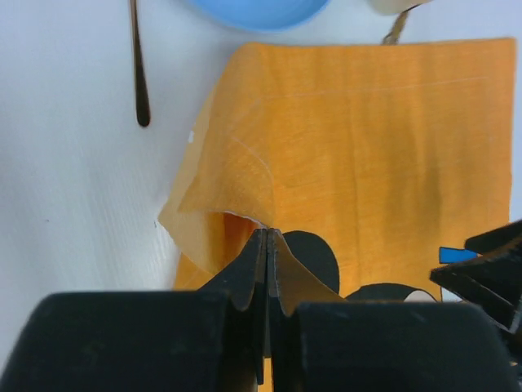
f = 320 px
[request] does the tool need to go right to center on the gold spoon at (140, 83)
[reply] No.
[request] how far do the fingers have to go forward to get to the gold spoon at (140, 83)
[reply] About 16.8 cm.
